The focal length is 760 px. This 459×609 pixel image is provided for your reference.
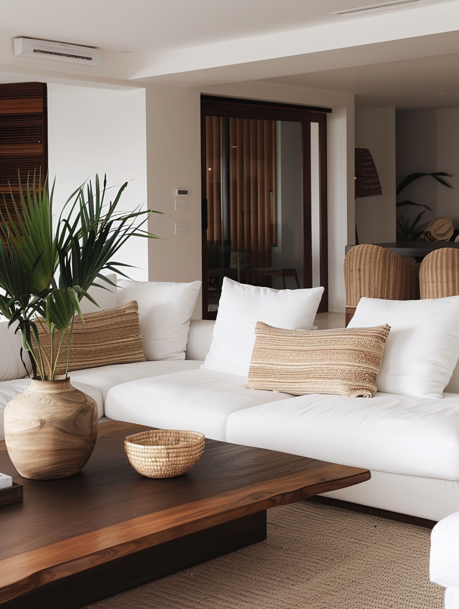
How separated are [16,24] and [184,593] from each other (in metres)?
4.71

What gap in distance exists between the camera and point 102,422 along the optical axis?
326 centimetres

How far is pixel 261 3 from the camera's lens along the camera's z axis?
5176 millimetres

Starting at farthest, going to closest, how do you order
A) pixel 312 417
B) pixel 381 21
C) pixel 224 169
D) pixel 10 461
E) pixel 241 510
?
pixel 224 169 → pixel 381 21 → pixel 312 417 → pixel 10 461 → pixel 241 510

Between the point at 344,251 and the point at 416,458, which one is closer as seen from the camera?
the point at 416,458

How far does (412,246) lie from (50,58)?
130 inches

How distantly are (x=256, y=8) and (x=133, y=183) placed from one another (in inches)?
101

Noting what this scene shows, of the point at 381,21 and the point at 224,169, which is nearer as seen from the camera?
the point at 381,21

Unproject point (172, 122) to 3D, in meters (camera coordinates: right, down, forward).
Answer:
(-0.56, -1.78, 7.50)

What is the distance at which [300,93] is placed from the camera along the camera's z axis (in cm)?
877

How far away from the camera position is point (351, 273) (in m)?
4.84

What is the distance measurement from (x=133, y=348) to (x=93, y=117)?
3.98m

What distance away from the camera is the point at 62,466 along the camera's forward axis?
7.72 feet

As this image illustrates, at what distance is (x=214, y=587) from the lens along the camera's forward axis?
95.9 inches

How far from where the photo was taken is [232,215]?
8.51 m

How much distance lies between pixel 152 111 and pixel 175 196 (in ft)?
2.78

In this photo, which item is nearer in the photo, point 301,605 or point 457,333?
point 301,605

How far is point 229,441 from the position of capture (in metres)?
3.22

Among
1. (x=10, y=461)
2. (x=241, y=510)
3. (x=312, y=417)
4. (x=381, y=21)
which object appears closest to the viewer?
(x=241, y=510)

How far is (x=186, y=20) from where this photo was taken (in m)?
5.57

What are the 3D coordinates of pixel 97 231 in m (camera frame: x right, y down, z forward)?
(-0.41, -0.23, 2.37)

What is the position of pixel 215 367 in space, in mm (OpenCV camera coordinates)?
(-75, 333, 4062)

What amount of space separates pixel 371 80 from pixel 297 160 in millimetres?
1256
